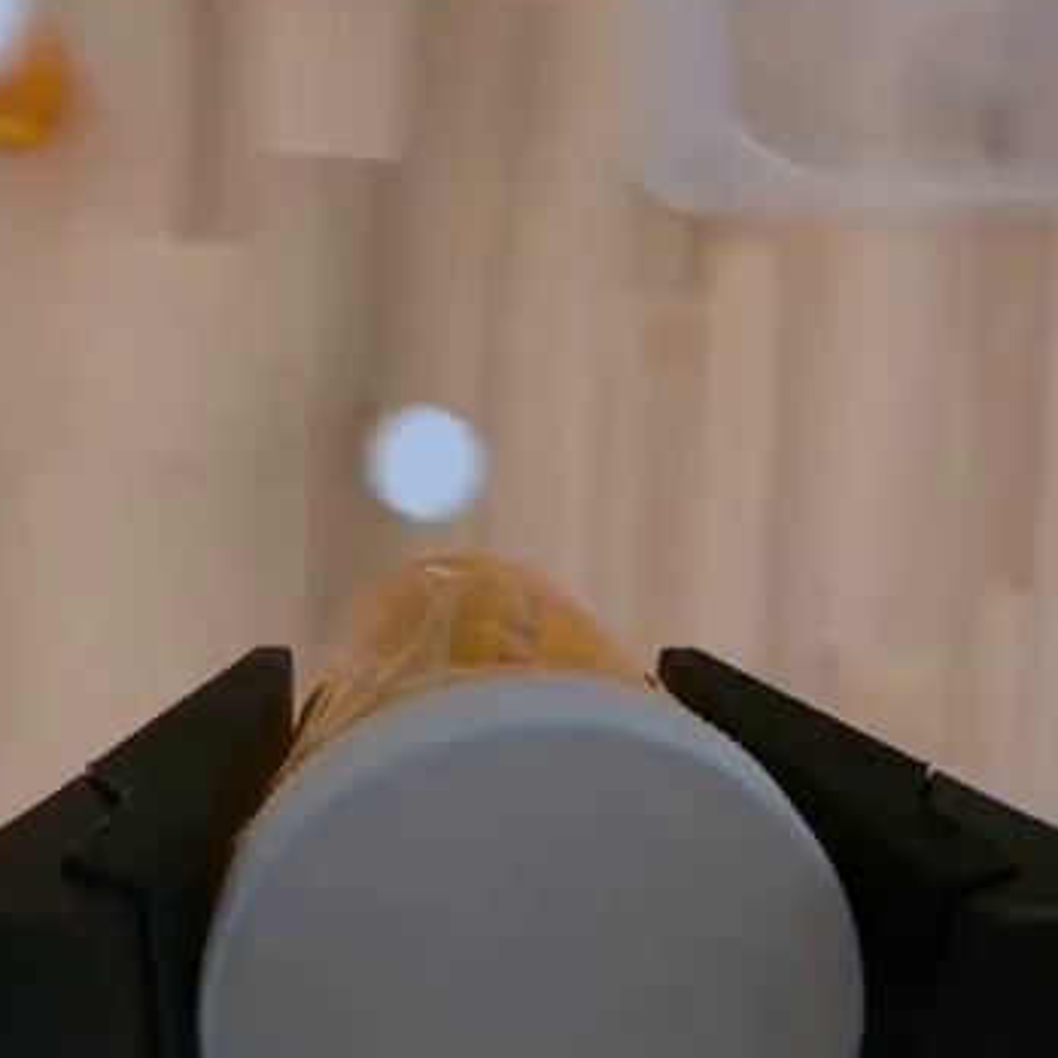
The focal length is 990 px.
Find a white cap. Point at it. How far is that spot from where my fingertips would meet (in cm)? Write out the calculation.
Where the fingertips would meet: at (492, 689), depth ≈ 10.9 cm
White cap: at (533, 880), depth ≈ 6.5 cm
Ahead = object depth - fingertip depth = 6.5 - 10.9 = -4.4 cm
Right of the fingertips ≈ -0.2 cm
Down from the fingertips ≈ 0.5 cm
Distance = √(ahead² + right² + down²) = √((-4.4)² + (-0.2)² + 0.5²) = 4.4 cm
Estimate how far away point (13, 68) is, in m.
0.23
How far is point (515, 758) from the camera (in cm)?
6.3
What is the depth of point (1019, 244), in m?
0.31
